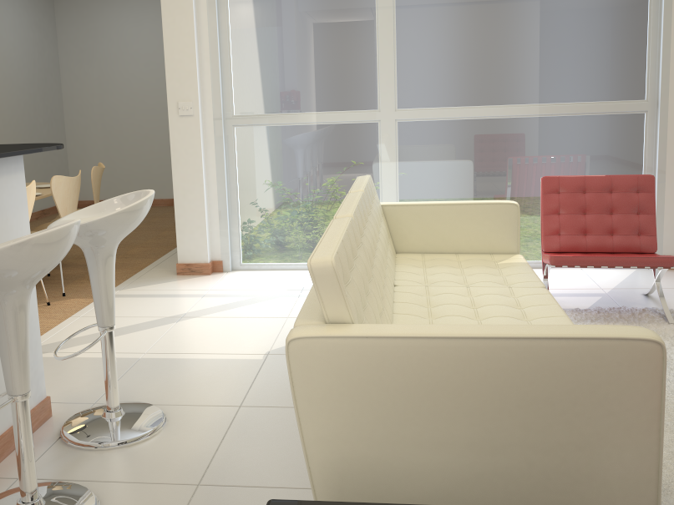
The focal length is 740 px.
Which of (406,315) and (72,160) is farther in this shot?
(72,160)

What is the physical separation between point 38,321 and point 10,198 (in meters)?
0.58

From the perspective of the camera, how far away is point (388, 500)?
6.76ft

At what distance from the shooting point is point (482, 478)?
2022 millimetres

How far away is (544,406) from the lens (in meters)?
1.96

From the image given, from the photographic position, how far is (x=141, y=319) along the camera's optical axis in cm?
479

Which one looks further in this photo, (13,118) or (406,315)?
(13,118)

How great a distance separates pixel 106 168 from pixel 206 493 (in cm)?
832

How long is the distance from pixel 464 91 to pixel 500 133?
0.42 metres

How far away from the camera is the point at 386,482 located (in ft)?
6.72

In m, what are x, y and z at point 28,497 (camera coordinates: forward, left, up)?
(2.44, 1.02, -0.81)

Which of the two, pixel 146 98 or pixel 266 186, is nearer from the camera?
pixel 266 186

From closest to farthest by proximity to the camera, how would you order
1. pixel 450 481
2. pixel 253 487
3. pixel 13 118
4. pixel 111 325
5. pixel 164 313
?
pixel 450 481, pixel 253 487, pixel 111 325, pixel 164 313, pixel 13 118

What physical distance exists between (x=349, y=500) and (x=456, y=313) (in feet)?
4.23

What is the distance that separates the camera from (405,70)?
223 inches

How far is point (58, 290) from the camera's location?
5619 millimetres

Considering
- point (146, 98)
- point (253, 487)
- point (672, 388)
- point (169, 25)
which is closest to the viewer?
point (253, 487)

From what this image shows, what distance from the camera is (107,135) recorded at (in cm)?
1011

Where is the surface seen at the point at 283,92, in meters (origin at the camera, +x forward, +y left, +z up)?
(5.79, 0.42, 1.27)

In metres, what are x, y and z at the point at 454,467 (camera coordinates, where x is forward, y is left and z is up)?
(2.02, -0.31, -0.57)

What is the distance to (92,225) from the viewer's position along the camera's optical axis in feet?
9.22

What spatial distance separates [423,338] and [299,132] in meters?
4.09

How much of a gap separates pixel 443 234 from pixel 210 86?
8.06 feet
